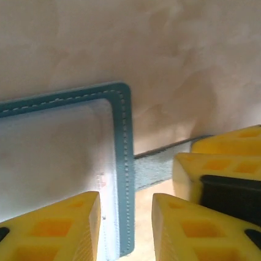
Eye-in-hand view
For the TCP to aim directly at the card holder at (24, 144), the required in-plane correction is 39 millimetres left and 22 millimetres up.
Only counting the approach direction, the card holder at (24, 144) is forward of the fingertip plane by 7 millimetres.
